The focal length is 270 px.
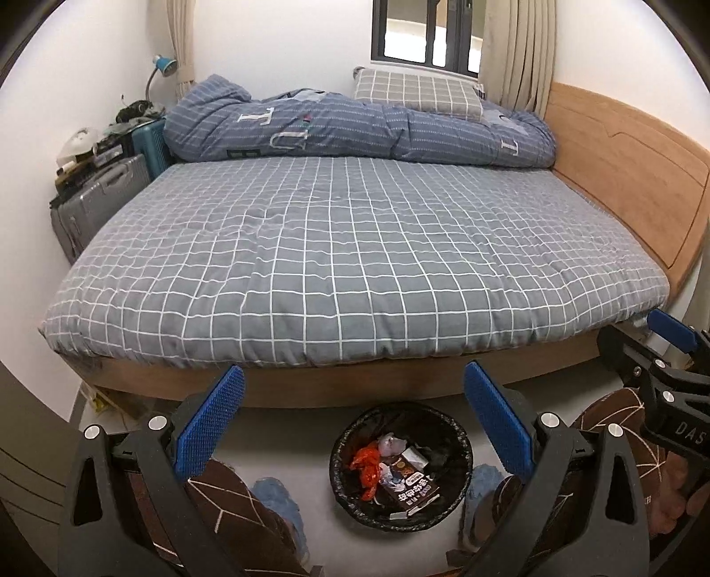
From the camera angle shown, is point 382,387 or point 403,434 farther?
point 403,434

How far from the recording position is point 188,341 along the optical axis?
352mm

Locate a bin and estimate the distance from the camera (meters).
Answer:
[400, 466], 0.536 meters

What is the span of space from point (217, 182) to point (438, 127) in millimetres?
863

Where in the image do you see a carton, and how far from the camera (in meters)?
(415, 488), 0.467 meters

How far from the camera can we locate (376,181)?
2.600 feet

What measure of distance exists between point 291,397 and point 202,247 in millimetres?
342

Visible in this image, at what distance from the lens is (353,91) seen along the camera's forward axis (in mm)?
1141

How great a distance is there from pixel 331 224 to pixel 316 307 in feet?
0.773

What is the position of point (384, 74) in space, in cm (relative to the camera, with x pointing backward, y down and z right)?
(-103.9, -108.1, 16.2)

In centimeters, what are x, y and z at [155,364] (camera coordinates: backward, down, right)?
(-36.2, 12.3, -33.3)

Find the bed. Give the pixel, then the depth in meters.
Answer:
(355,249), 0.497 meters

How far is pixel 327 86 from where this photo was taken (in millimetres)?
1149

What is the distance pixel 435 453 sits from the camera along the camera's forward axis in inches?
21.75

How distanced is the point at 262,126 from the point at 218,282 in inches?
31.65

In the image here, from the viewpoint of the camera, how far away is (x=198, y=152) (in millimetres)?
941

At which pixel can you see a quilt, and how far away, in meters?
(355, 129), 0.900 meters

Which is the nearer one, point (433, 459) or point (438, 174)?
point (433, 459)

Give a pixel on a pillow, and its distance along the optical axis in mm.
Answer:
(417, 96), 990 mm

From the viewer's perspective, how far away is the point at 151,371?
1.413 ft

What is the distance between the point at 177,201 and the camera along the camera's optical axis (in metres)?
0.668

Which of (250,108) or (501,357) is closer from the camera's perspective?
(501,357)
